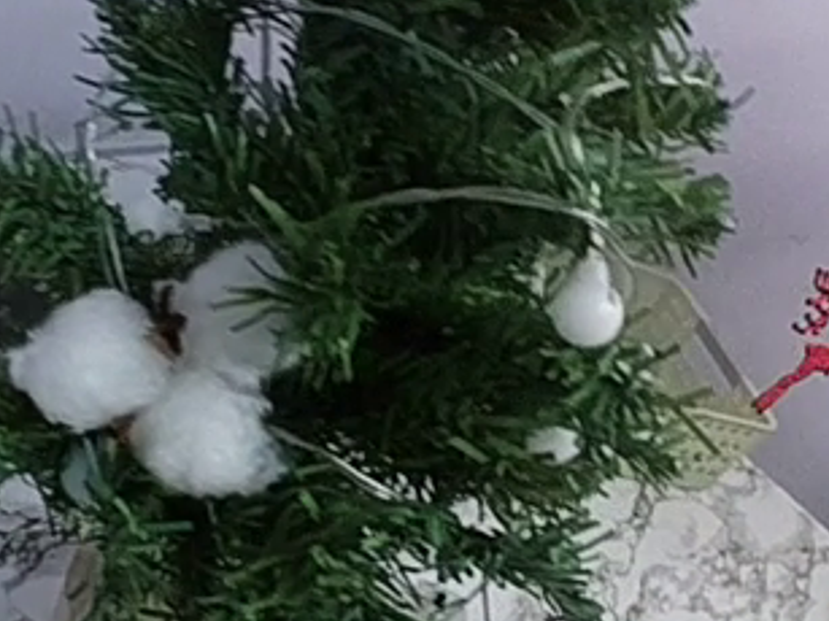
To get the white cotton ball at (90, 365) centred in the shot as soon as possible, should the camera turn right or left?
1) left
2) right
1
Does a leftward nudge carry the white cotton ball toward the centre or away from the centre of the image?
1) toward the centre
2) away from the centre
2
